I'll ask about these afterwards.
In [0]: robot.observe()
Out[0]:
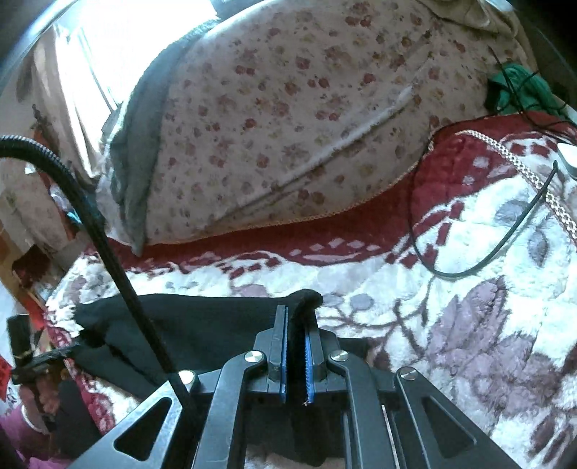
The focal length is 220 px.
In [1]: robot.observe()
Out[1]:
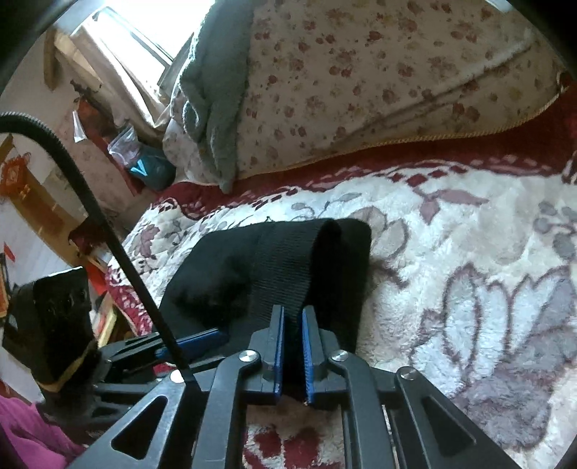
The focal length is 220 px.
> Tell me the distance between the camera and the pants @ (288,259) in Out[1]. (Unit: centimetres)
The image puts the pants @ (288,259) in Out[1] at a depth of 14 centimetres.
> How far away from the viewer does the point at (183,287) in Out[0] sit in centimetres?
In camera coordinates, the point at (183,287) in Out[0] has a depth of 35 centimetres.
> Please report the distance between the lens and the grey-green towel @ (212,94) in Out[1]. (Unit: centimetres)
Looking through the camera, the grey-green towel @ (212,94) in Out[1] is about 48 centimetres away.
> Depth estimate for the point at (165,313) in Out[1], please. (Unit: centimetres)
The distance from the camera to the point at (165,313) in Out[1] is 23 centimetres.
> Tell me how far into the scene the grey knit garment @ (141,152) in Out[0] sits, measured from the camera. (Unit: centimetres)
Relative to the camera, the grey knit garment @ (141,152) in Out[0] sits at a depth of 52 centimetres.
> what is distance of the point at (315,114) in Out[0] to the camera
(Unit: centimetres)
The distance between the lens and the point at (315,114) in Out[0] is 35 centimetres.
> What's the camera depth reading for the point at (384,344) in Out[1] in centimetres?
The distance from the camera to the point at (384,344) in Out[1] is 13 centimetres.
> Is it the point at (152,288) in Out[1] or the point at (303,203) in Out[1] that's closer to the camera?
Out of the point at (152,288) in Out[1] and the point at (303,203) in Out[1], closest to the camera is the point at (303,203) in Out[1].
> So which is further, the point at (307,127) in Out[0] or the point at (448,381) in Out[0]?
Checking the point at (307,127) in Out[0] against the point at (448,381) in Out[0], the farther from the camera turns out to be the point at (307,127) in Out[0].
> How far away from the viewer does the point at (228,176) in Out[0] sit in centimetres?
Measured from the camera, the point at (228,176) in Out[0] is 44 centimetres away.
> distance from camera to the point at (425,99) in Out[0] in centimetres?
The range from the camera to the point at (425,99) in Out[0] is 24 centimetres.
